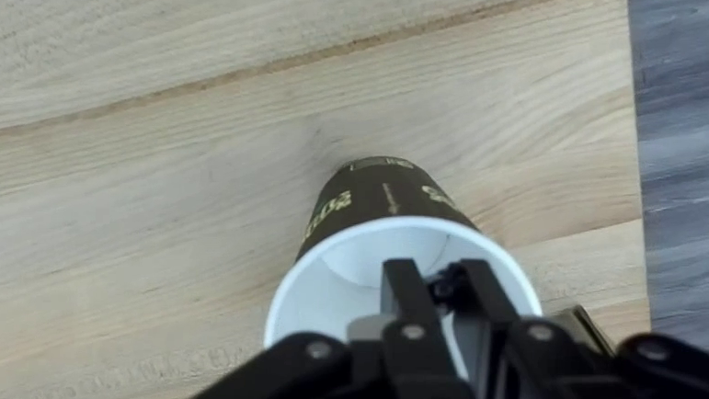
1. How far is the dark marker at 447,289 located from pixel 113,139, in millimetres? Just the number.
186
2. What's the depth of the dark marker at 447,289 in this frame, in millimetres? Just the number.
170
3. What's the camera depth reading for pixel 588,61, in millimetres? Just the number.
292
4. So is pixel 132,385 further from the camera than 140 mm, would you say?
Yes.
